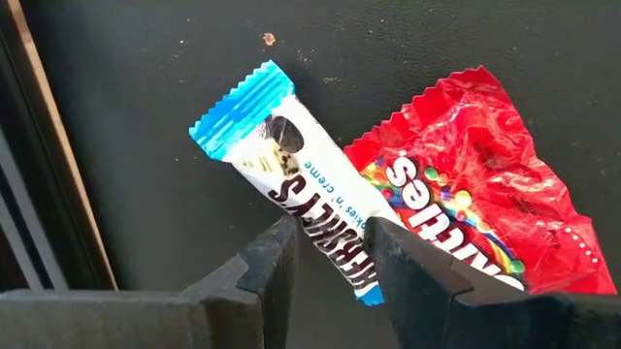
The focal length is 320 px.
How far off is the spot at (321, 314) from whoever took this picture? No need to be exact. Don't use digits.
twelve centimetres
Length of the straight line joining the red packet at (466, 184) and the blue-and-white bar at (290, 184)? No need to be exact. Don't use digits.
five centimetres
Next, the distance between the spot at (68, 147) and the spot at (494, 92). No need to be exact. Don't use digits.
fifteen centimetres
